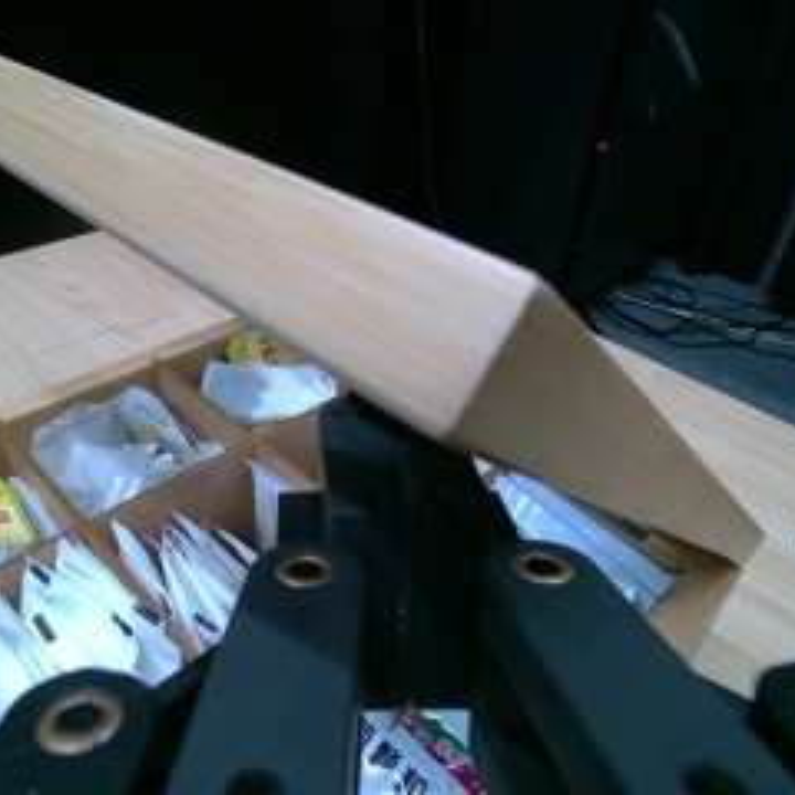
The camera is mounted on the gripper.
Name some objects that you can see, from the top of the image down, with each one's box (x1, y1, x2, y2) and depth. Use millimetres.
1. white paper packet: [202, 361, 338, 424]; 316 mm
2. white paper packet: [113, 388, 222, 467]; 291 mm
3. white paper packet: [56, 444, 176, 517]; 271 mm
4. white paper packet: [248, 460, 298, 550]; 261 mm
5. white paper packet: [7, 477, 63, 540]; 260 mm
6. white paper packet: [113, 520, 176, 616]; 228 mm

